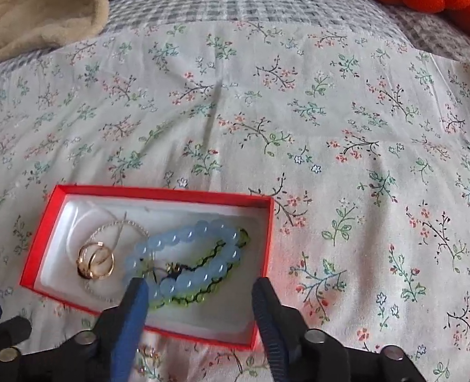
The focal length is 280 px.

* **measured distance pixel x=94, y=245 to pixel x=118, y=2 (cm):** 65
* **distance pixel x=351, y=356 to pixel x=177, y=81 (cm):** 36
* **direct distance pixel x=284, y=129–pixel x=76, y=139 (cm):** 25
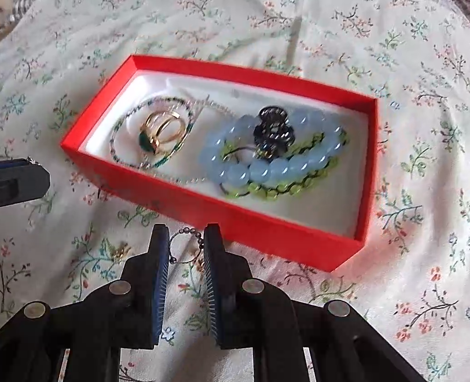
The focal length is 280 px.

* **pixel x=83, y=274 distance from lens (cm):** 16
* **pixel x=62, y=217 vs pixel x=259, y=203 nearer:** pixel x=259, y=203
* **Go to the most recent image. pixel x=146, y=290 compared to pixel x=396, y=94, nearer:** pixel x=146, y=290
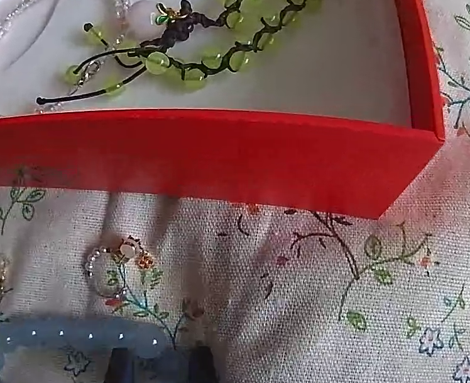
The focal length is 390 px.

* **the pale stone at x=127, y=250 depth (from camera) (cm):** 13
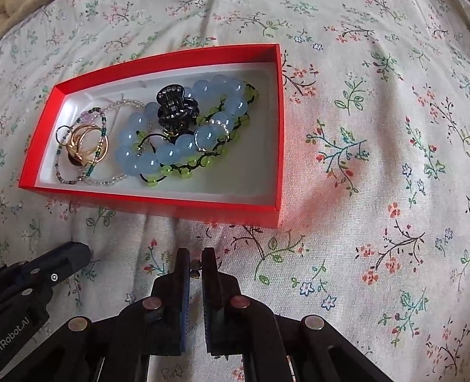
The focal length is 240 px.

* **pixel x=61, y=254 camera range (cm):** 13
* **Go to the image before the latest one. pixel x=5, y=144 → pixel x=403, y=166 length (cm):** 10
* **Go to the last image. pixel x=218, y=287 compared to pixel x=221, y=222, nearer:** pixel x=218, y=287
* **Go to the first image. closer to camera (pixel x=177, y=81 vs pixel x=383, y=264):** pixel x=383, y=264
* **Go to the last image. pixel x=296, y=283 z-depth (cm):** 13
